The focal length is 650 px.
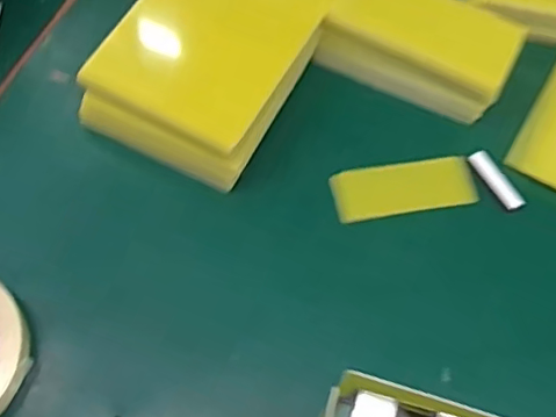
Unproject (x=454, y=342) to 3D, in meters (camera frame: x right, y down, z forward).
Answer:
(0.119, 0.090, 0.450)

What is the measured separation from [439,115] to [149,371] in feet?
0.983

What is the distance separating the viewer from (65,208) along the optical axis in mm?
487

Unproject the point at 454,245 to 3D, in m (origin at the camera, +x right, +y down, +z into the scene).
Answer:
(0.127, 0.027, 0.480)

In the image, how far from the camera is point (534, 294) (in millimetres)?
460

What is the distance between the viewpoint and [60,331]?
0.440 m

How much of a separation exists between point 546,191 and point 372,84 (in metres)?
0.157

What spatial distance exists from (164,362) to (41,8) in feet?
1.128

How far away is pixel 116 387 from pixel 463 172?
11.63 inches

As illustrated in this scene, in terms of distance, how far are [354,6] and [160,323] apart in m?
0.287

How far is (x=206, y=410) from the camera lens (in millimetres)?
418

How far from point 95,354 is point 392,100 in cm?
30.2

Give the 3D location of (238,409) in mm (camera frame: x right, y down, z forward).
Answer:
(-26, 128, 419)

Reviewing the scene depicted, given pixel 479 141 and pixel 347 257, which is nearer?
pixel 347 257

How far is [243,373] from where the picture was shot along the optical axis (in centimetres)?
43.0

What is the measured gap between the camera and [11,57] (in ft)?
1.819

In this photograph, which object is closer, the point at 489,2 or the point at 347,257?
the point at 347,257

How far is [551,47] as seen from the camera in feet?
1.836

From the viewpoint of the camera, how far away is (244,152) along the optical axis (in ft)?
1.590

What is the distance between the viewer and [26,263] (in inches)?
18.22
